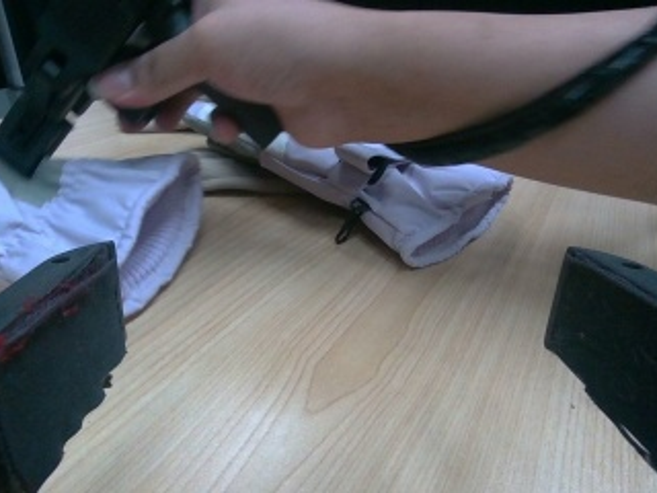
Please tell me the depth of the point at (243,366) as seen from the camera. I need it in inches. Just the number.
7

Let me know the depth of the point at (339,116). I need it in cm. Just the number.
20

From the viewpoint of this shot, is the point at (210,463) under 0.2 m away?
yes

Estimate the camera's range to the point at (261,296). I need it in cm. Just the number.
22

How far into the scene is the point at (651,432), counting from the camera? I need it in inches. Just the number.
3

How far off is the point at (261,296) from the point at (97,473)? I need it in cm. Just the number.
10

